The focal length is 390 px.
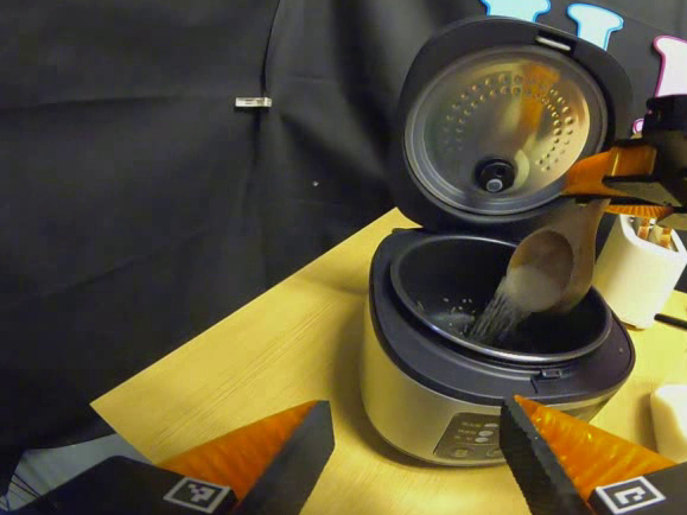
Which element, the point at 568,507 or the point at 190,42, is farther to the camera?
the point at 190,42

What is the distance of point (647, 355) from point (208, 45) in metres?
1.06

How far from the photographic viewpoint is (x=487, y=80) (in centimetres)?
28.1

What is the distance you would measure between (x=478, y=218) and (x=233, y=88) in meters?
0.70

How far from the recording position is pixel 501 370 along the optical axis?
0.23 meters

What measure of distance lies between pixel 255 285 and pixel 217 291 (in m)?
0.12

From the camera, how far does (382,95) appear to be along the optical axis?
2.639ft

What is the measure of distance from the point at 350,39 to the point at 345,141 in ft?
0.97

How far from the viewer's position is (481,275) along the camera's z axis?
1.320 feet

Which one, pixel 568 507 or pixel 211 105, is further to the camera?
pixel 211 105

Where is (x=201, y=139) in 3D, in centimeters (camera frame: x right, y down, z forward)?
(-33.3, -29.0, 77.9)

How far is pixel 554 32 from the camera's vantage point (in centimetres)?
21.9

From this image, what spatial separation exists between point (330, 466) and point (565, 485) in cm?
26.8

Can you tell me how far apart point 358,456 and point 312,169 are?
799 millimetres

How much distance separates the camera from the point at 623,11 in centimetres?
48.2

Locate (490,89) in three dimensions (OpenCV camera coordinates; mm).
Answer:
(126, -171, 290)

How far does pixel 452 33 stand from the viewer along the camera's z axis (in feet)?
0.79

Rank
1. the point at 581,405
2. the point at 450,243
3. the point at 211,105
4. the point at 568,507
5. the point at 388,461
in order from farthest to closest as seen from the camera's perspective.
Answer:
the point at 211,105 > the point at 450,243 > the point at 388,461 > the point at 581,405 > the point at 568,507

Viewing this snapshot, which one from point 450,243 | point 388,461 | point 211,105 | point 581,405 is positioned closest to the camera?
point 581,405

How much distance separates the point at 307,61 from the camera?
82.6cm

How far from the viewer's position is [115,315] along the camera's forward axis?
0.74 meters

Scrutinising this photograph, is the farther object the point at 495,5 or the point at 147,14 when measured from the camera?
the point at 495,5

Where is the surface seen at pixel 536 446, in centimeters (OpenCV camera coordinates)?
(5.7, 7.0, 9.5)
